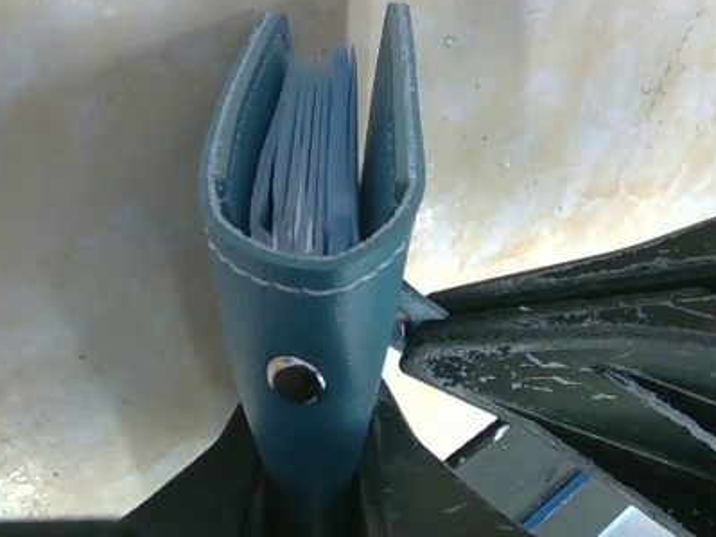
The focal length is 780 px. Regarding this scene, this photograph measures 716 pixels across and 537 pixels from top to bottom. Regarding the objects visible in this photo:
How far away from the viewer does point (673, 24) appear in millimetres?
223

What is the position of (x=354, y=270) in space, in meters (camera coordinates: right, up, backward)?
(0.000, 0.000, -0.078)

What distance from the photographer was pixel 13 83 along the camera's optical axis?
112 mm

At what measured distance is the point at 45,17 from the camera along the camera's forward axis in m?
0.111

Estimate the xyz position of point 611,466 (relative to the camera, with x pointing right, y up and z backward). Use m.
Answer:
(0.048, -0.038, -0.150)

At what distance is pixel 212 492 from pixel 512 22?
131mm

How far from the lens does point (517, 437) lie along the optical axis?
270 mm

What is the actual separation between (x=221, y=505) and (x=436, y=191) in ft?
0.381

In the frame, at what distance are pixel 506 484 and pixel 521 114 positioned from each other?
14.4 cm

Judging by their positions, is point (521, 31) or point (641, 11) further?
point (641, 11)

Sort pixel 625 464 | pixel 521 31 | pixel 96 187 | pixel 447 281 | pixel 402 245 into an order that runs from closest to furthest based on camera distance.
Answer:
pixel 402 245 → pixel 96 187 → pixel 625 464 → pixel 521 31 → pixel 447 281

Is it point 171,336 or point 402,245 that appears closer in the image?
point 402,245

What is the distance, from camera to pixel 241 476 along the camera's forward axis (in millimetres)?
94

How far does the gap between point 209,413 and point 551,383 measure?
2.89 inches

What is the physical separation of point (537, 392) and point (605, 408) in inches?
0.51

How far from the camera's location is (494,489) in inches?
10.80

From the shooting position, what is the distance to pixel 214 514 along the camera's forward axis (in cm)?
8.2

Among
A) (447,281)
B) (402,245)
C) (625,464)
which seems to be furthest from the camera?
(447,281)

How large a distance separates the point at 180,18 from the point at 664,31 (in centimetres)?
15.1

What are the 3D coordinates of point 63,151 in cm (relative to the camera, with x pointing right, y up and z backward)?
(-4.7, 1.8, -12.2)

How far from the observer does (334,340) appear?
0.271ft

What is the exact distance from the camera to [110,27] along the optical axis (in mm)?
118

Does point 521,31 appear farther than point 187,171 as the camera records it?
Yes
